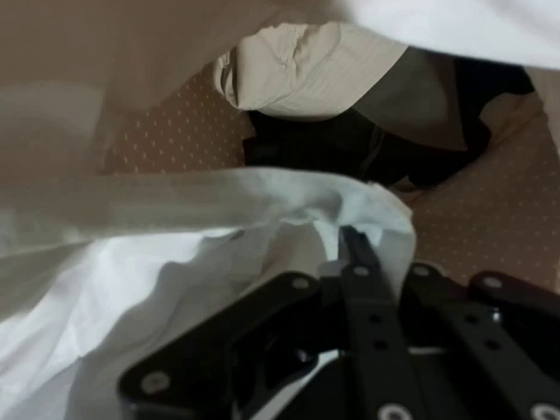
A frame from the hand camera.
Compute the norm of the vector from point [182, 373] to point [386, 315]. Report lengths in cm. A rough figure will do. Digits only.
5
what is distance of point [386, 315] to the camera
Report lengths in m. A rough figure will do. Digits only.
0.10
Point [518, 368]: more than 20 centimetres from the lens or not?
no
